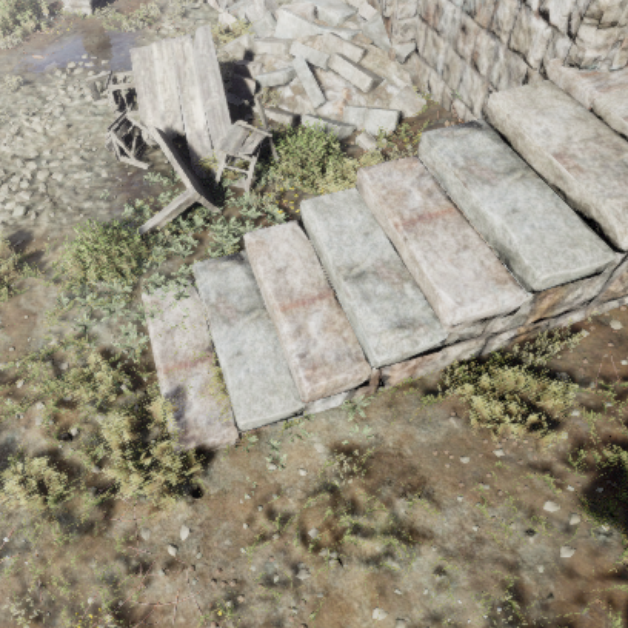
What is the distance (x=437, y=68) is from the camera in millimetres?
8411

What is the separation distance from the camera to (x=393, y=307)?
5253mm

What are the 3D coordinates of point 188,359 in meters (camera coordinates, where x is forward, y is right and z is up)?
(5.72, -1.52, -0.56)

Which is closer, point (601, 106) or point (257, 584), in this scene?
point (257, 584)

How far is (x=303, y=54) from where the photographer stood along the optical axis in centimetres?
909

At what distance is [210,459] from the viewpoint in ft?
16.9

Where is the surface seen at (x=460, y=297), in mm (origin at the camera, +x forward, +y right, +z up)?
(4987, 1354, 115)

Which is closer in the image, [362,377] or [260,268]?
[362,377]

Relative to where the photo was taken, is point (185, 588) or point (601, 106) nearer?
point (185, 588)

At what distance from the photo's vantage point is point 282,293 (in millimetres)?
5692

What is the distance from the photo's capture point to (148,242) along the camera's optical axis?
6.78m

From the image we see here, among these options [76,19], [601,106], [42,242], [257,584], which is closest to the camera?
[257,584]

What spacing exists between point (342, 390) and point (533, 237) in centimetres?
229

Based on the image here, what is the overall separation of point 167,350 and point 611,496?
15.3 ft

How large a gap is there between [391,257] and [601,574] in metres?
3.50

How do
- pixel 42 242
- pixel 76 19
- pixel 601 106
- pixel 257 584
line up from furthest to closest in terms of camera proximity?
pixel 76 19 → pixel 42 242 → pixel 601 106 → pixel 257 584

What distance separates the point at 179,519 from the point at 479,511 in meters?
2.96

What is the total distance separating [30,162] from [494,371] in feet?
25.8

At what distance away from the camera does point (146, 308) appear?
6.16 metres

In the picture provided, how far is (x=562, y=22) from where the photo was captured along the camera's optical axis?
6.05 meters

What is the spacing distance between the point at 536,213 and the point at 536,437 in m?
2.19

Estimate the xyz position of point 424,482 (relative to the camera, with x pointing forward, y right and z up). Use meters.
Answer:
(4.86, 1.05, -1.67)

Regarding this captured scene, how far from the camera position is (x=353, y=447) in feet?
16.8
